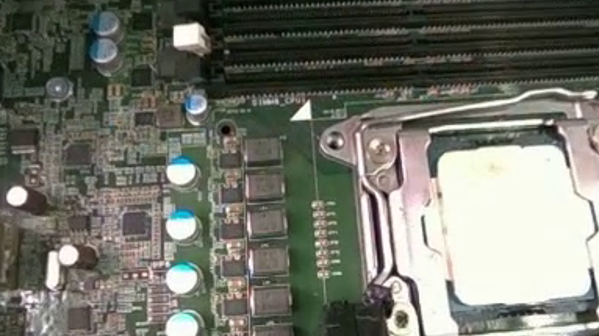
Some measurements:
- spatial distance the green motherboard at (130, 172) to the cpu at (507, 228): 4 inches
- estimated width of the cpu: 2 inches
